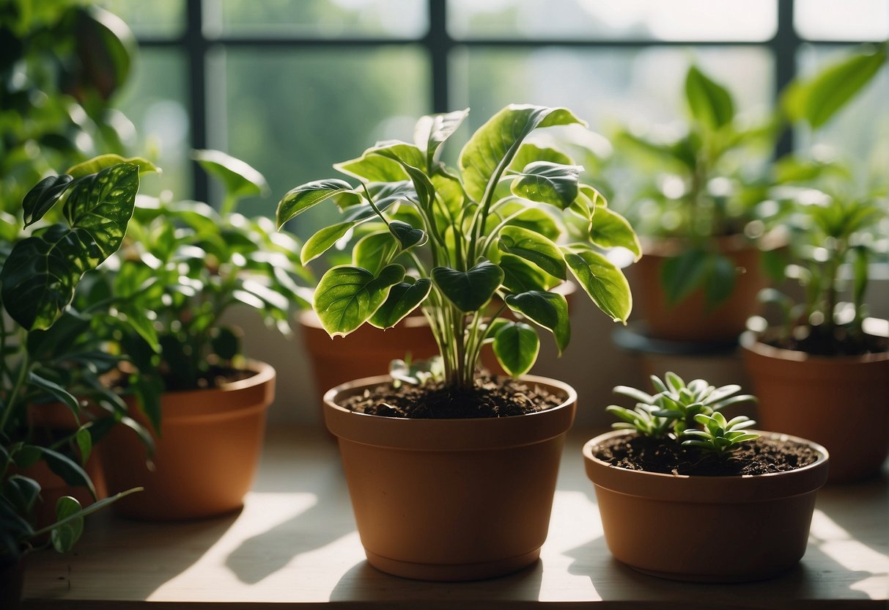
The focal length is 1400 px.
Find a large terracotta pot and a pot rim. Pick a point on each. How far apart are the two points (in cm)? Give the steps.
Large terracotta pot: at (451, 487), depth ≈ 99.5 cm
Pot rim: at (448, 427), depth ≈ 98.3 cm
Gap in the image plane ≈ 4.4 cm
Depth gap = 99.5 − 98.3 = 1.2 cm
Straight-line distance = √(gap in the image plane² + depth gap²) = √(4.4² + 1.2²) = 4.6 cm
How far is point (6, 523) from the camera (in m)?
0.919
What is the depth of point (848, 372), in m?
1.213
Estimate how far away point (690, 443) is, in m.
1.013
